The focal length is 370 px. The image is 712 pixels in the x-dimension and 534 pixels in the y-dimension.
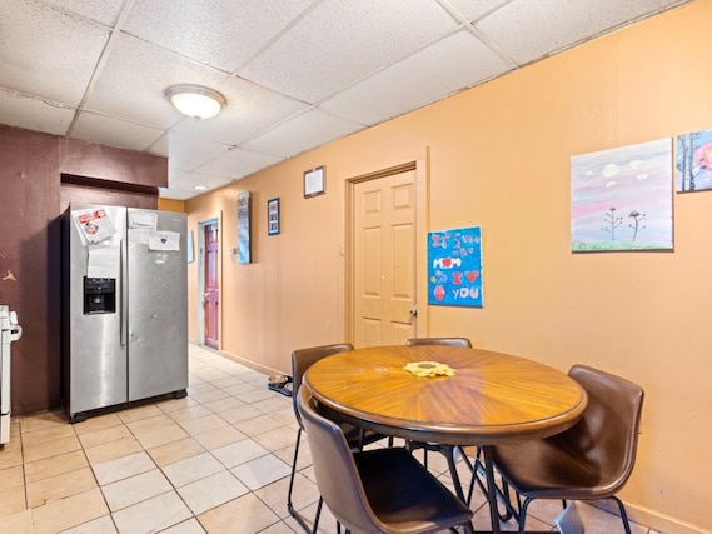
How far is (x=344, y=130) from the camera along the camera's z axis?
11.3 feet

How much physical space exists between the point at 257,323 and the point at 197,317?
215cm

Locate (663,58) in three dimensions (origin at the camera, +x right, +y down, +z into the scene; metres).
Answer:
(1.56, -1.06, 1.91)

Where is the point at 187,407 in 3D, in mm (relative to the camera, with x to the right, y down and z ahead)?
(-1631, 1351, 3569)

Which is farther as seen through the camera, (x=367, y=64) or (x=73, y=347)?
(x=73, y=347)

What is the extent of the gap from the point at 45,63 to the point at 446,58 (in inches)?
97.3

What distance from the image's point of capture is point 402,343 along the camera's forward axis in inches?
126

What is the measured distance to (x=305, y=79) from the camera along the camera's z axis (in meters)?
2.52

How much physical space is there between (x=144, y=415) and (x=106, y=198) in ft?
7.39

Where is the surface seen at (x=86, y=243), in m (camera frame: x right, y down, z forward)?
(-2.33, -0.21, 3.19)

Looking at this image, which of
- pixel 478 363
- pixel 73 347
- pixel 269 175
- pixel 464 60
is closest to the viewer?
pixel 478 363

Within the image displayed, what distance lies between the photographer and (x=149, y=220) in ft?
11.6

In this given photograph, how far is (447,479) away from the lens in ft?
7.69

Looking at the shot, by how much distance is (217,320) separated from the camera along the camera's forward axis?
6021mm

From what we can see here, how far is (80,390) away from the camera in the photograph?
3.18m

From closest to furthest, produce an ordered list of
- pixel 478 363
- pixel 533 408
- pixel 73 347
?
pixel 533 408 < pixel 478 363 < pixel 73 347

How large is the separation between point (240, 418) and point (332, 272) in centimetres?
158

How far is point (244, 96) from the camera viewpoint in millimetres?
2766

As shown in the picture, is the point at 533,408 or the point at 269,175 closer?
the point at 533,408

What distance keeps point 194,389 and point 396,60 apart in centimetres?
378

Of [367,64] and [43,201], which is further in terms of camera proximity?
[43,201]

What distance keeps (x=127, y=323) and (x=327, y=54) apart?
2.90m

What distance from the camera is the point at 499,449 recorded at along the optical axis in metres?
1.64
